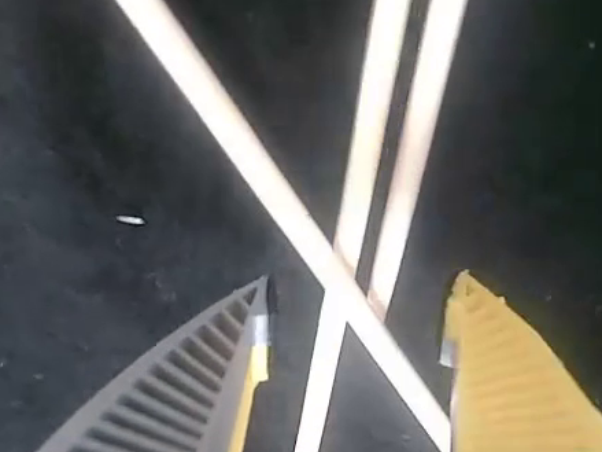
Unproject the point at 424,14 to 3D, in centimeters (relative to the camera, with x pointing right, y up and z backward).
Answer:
(2.3, 3.9, -11.3)

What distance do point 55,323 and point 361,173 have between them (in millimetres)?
77

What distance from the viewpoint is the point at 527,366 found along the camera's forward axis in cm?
10.0

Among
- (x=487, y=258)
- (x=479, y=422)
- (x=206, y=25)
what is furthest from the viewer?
(x=487, y=258)

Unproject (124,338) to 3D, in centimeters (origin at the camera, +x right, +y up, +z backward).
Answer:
(-4.1, -2.6, -14.8)

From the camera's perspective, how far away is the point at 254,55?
117 millimetres

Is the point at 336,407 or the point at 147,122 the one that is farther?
the point at 336,407

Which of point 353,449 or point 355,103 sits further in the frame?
point 353,449

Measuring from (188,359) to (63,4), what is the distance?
6.6cm

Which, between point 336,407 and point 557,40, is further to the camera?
point 336,407

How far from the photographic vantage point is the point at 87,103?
0.12 metres

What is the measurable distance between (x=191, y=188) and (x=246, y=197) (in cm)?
1.1

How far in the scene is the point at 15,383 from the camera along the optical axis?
0.504 feet

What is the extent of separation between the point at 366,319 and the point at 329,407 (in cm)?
3.1

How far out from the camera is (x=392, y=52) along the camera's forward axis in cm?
11.7

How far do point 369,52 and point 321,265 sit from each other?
0.05 metres

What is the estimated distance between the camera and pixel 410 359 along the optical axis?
15.4 cm

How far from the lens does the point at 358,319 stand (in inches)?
5.67

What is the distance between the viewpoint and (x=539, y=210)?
0.440ft

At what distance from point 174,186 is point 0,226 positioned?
3.7cm

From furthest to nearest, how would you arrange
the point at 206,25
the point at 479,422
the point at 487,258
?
the point at 487,258, the point at 206,25, the point at 479,422

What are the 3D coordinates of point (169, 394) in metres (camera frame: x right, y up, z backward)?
(-0.020, -0.026, -0.097)

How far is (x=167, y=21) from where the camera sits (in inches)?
4.50
